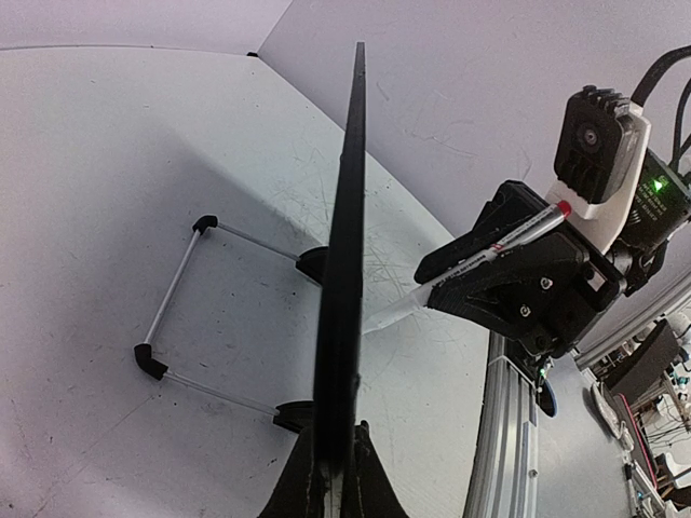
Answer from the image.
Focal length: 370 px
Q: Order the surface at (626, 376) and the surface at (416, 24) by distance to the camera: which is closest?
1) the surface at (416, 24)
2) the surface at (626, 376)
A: 1)
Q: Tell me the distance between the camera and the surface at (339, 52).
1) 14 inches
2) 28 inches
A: 2)
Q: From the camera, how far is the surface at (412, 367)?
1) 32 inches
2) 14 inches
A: 2)
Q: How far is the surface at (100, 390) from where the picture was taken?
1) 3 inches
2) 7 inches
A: 2)
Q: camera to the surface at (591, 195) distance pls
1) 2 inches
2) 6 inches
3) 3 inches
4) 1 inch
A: 2)
